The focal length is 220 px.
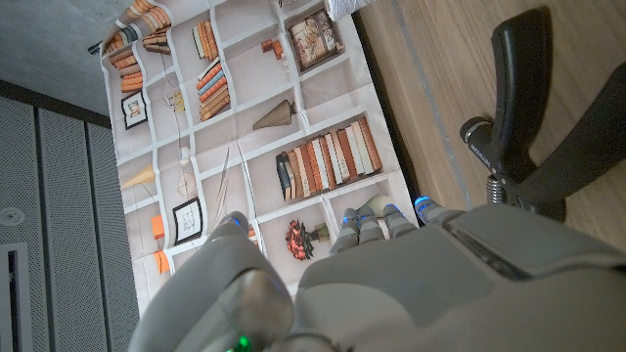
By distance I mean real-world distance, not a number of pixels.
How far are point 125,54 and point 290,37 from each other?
0.592 metres

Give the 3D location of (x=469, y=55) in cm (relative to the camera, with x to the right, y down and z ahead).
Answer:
(14.1, -11.0, 19.7)

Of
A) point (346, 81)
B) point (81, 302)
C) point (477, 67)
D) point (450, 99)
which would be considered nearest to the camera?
point (477, 67)

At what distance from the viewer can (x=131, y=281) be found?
1251mm

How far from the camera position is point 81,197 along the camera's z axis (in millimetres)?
1159

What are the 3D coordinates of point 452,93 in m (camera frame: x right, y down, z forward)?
(0.155, -0.096, 0.243)

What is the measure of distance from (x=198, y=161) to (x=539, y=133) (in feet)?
2.311

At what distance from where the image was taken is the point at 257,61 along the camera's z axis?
0.642 metres

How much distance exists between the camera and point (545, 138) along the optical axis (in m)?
0.145

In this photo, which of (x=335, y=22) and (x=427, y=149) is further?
(x=335, y=22)

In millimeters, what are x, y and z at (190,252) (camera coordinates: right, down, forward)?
(-355, 174, 621)

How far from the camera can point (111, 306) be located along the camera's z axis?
3.734 ft

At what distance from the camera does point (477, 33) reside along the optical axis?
0.178 meters

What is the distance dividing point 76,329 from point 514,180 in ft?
5.321

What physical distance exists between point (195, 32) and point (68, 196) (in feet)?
3.596

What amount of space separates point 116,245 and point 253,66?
128.3cm

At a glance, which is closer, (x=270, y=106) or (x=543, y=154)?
(x=543, y=154)

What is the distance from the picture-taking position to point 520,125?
0.143m

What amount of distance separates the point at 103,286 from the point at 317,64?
1.470m

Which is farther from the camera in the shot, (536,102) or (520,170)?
(520,170)

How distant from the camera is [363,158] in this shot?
517 millimetres

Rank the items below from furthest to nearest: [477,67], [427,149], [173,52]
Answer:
[173,52]
[427,149]
[477,67]

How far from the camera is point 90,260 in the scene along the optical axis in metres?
1.119
